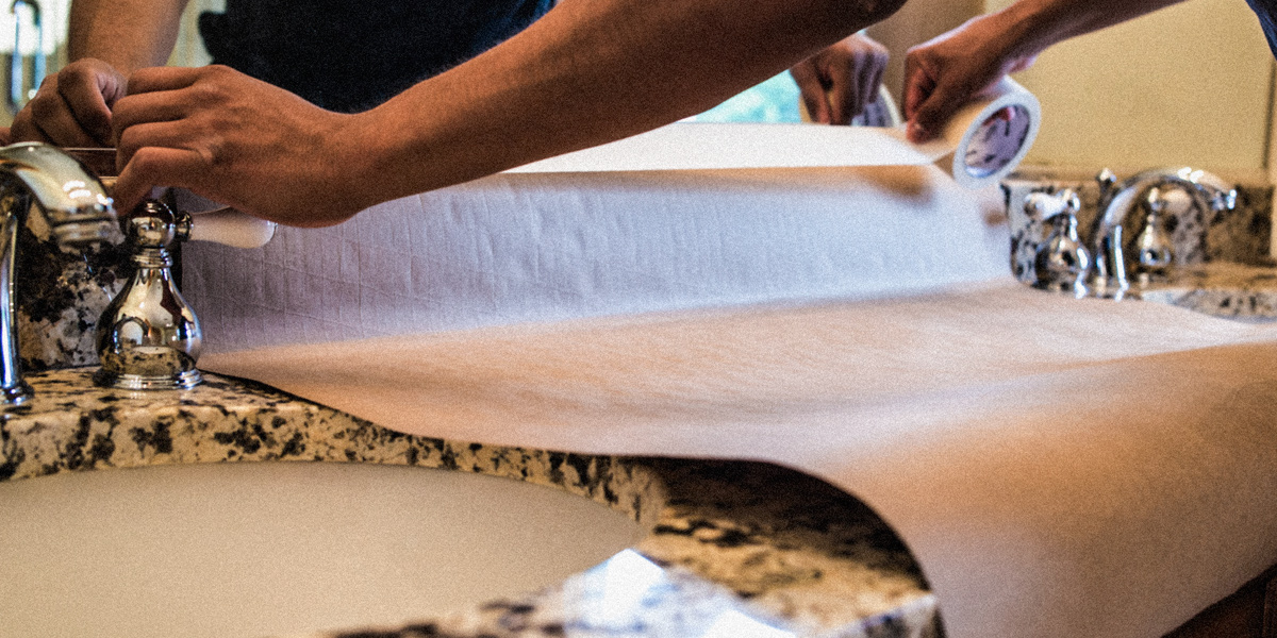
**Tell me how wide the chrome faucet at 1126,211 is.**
0.056 m

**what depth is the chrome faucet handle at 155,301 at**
0.870 m

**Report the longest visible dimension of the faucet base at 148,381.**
0.058 m

